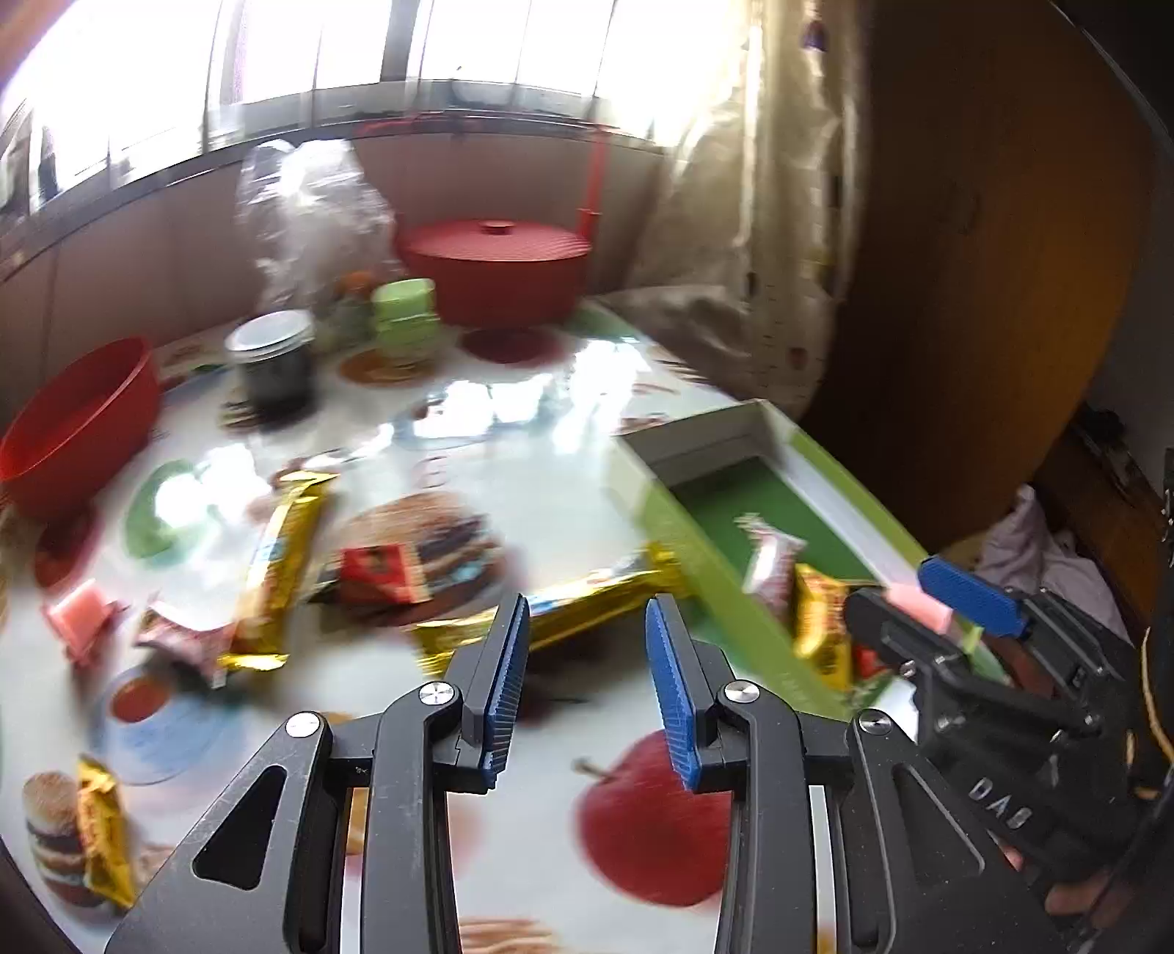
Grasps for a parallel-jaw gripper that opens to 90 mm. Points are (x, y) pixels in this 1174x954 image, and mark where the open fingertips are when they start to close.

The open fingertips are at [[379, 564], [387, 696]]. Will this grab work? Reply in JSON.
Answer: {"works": false, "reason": "finger_hits_object"}

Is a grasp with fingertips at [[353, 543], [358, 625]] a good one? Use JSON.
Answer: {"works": true}

